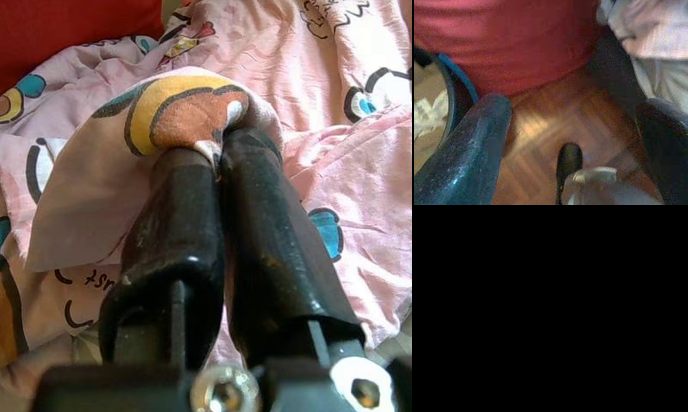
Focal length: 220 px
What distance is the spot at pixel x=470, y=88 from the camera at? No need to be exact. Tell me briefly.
Roughly 43 centimetres from the viewpoint.
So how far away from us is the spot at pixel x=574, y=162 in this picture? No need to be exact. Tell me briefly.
That's 59 centimetres.
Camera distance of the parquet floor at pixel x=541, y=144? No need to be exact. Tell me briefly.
Estimated at 64 centimetres.
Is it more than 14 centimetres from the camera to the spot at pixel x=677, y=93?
Yes
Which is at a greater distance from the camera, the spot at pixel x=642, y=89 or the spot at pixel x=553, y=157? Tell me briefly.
The spot at pixel x=553, y=157.
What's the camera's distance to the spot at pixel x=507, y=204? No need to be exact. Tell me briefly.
About 61 centimetres from the camera.
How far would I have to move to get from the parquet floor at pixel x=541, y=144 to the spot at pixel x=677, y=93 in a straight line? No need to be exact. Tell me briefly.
roughly 40 centimetres
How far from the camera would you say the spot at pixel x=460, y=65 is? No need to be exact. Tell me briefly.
Close to 41 centimetres.
